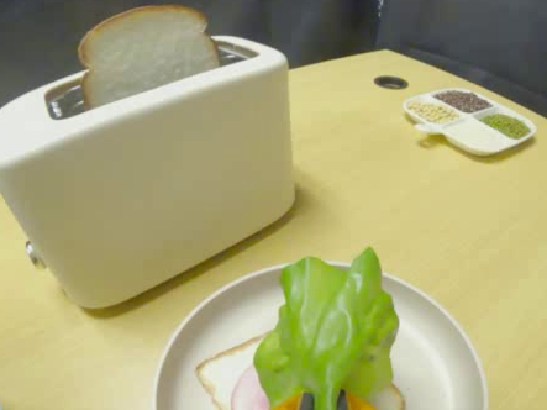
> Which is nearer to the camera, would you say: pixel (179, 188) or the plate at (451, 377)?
plate at (451, 377)
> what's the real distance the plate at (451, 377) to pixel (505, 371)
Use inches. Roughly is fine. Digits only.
2
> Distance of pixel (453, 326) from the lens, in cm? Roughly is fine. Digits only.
23
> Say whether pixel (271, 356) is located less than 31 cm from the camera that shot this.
Yes
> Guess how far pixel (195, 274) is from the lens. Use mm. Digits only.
330
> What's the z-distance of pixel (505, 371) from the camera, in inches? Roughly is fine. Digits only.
9
